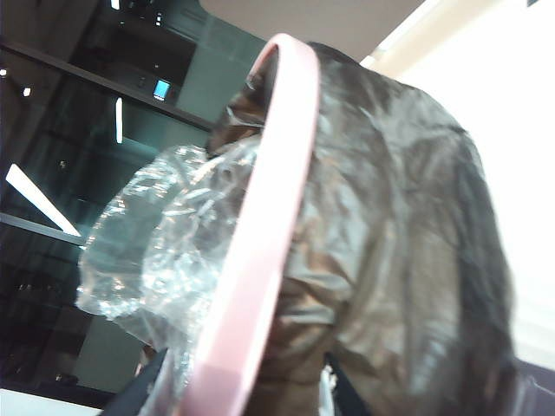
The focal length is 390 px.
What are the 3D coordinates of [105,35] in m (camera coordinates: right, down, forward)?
(-1.394, -1.352, 3.120)

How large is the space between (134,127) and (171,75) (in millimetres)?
509

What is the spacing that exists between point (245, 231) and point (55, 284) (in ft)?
10.54

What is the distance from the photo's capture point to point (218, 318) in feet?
0.34

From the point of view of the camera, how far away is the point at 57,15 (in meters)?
3.06

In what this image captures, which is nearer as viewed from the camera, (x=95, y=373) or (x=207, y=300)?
(x=207, y=300)

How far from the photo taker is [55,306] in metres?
2.81

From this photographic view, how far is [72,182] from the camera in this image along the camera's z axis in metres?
3.02

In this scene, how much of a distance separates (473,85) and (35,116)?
10.919 ft

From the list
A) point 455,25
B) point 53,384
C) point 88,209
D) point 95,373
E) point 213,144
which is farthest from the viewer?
point 88,209

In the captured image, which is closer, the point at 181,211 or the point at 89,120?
the point at 181,211

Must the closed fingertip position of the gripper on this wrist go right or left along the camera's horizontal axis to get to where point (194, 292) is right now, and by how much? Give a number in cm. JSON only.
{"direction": "left", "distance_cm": 4.3}

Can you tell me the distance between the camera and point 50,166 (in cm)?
299.3

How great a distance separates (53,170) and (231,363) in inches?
133.16

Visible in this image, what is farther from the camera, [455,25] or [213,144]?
[455,25]

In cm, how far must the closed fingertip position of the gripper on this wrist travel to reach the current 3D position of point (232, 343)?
0.7

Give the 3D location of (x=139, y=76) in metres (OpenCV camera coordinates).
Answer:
(-1.119, -1.017, 3.095)

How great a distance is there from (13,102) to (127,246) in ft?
11.10

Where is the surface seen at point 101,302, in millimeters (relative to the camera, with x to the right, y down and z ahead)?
(-124, 66, 273)

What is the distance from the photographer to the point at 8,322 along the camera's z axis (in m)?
2.77

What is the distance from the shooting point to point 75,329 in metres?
2.78

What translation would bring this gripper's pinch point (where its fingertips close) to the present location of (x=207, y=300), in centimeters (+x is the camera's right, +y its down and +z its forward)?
(-3.4, 1.7, 13.3)

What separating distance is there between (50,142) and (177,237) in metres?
3.28

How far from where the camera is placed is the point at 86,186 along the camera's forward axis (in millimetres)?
3030

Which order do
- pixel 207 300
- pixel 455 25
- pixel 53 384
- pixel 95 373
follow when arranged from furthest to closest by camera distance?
1. pixel 95 373
2. pixel 53 384
3. pixel 455 25
4. pixel 207 300

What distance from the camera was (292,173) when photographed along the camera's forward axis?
0.376 feet

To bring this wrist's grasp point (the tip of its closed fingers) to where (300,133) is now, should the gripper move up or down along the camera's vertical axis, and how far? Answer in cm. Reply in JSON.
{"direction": "up", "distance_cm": 6.0}
